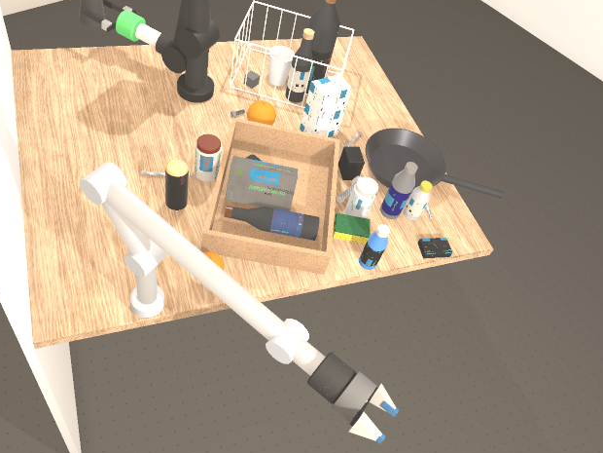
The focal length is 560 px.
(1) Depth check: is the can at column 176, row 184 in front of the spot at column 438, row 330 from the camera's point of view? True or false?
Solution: True
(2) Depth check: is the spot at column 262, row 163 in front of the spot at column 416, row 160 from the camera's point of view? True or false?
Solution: True
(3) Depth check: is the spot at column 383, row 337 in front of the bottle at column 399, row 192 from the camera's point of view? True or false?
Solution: False
